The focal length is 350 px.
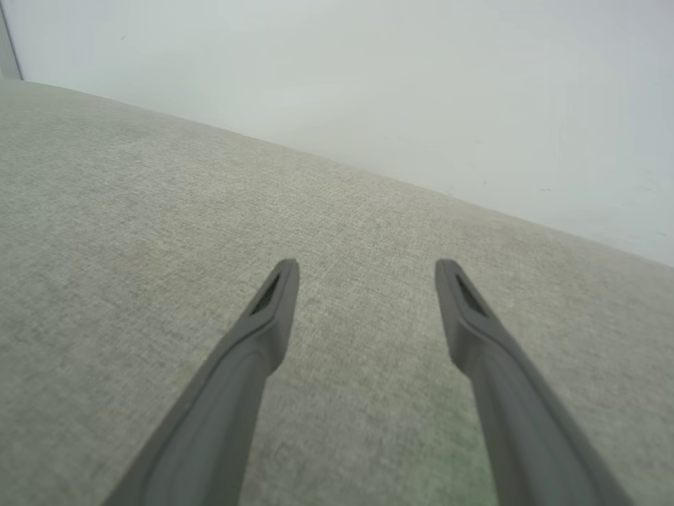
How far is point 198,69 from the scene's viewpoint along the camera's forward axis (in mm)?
550

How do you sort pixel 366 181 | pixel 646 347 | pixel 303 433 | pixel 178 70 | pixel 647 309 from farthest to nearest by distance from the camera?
pixel 178 70, pixel 366 181, pixel 647 309, pixel 646 347, pixel 303 433

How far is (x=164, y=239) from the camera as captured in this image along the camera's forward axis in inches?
6.34

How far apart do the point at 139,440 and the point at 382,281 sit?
0.102 metres

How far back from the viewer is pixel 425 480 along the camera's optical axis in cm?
8.9

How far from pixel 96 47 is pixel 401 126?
58.3 cm

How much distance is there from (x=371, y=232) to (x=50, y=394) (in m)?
0.144

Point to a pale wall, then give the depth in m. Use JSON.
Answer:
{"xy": [406, 91], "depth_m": 0.426}

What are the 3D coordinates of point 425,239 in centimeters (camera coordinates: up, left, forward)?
(0.7, -5.1, 19.3)

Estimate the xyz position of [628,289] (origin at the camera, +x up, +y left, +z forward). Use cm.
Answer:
(-2.1, -16.6, 18.0)

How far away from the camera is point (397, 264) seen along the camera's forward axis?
0.167 metres

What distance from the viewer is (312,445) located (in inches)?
3.68

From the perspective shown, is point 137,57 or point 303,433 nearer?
point 303,433

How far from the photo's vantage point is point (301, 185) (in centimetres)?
23.6

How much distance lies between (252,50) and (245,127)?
112 millimetres

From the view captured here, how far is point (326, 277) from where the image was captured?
0.152 metres

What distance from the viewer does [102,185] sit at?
197 mm

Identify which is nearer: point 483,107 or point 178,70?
point 483,107
